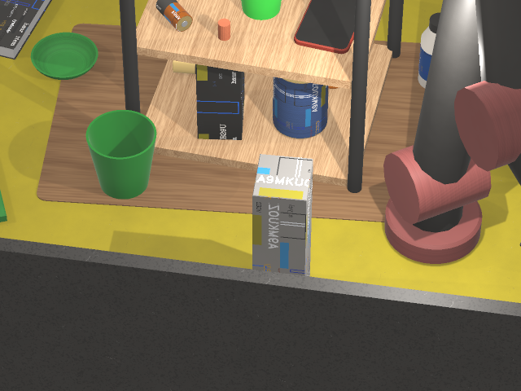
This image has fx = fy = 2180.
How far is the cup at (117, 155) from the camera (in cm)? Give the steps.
Actual size ~ 11.6 cm
Edge pixels: (110, 196), (125, 110)
Apparent size = sqrt((125 - 110)**2 + (196 - 110)**2) = 87 px
Distance from the camera = focal length * actual size / apparent size = 2180 * 11.6 / 87 = 290.7 cm
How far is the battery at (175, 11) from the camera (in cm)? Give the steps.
Actual size ~ 2.5 cm
Edge pixels: (167, 20), (181, 6)
Apparent size = sqrt((181 - 167)**2 + (20 - 6)**2) = 20 px
Distance from the camera = focal length * actual size / apparent size = 2180 * 2.5 / 20 = 272.5 cm
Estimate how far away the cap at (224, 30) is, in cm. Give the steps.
Actual size ~ 2.8 cm
Edge pixels: (224, 19), (224, 40)
Apparent size = 40 - 19 = 21 px
Distance from the camera = focal length * actual size / apparent size = 2180 * 2.8 / 21 = 290.7 cm
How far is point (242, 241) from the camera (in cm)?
282.2
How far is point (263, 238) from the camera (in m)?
2.638
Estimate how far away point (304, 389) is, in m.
2.633
